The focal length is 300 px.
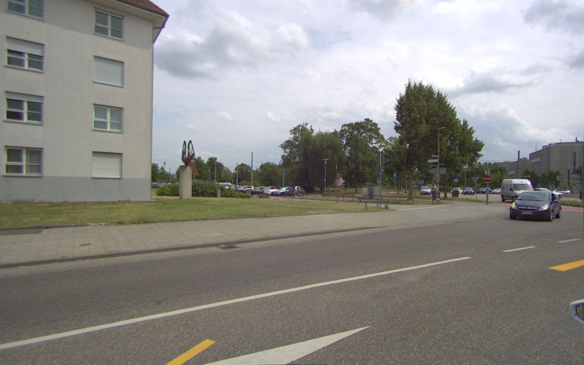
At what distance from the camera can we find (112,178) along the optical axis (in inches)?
715

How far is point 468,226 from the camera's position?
1188cm

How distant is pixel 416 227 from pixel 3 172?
20173 millimetres

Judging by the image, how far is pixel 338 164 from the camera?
175ft

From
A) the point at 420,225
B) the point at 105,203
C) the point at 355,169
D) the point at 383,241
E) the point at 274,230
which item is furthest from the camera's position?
the point at 355,169

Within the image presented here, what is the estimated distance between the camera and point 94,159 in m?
17.7

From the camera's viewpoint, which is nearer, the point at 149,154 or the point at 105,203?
the point at 105,203

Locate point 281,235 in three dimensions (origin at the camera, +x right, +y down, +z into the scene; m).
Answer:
(-0.41, 1.55, 9.56)

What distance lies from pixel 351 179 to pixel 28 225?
43.5 metres

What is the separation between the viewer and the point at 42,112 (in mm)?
16187

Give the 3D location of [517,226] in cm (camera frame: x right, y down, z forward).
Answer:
(882, 157, 1183)

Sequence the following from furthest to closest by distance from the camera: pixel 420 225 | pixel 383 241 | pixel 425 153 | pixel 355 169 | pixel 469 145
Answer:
pixel 355 169 → pixel 469 145 → pixel 425 153 → pixel 420 225 → pixel 383 241

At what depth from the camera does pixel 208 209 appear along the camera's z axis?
47.4 feet

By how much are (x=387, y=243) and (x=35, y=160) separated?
18602mm

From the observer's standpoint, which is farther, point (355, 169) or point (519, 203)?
point (355, 169)

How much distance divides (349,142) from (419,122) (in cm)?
2166

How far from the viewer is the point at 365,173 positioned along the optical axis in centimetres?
4820

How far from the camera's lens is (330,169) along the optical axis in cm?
5088

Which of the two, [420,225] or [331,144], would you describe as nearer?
[420,225]

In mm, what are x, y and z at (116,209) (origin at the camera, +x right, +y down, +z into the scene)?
(-7937, 1046, 13338)

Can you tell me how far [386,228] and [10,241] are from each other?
1113 centimetres

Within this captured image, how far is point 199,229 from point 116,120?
12.5 m

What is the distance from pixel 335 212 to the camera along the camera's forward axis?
1629 cm
